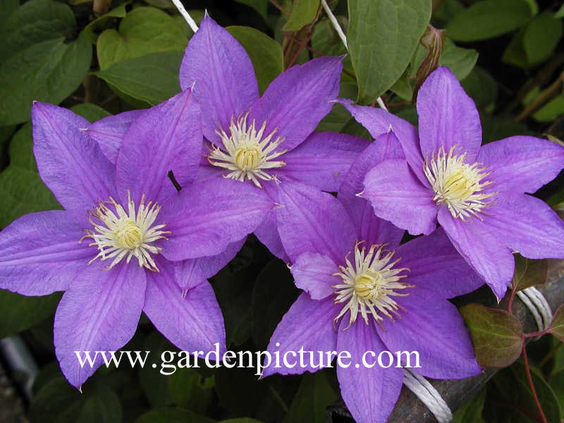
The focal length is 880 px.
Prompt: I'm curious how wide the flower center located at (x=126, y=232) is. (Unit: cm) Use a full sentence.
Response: The flower center located at (x=126, y=232) is roughly 4.0cm across.

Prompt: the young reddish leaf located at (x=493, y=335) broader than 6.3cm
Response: No.

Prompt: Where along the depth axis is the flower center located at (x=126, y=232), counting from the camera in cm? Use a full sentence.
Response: From the viewpoint of this photo, the flower center located at (x=126, y=232) is 43.1cm away.

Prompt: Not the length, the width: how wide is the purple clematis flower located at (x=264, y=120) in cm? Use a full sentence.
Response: In reality, the purple clematis flower located at (x=264, y=120) is 10.5cm wide.

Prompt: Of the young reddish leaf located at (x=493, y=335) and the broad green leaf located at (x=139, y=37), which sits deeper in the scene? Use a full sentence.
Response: Of the young reddish leaf located at (x=493, y=335) and the broad green leaf located at (x=139, y=37), the one with the larger depth is the broad green leaf.

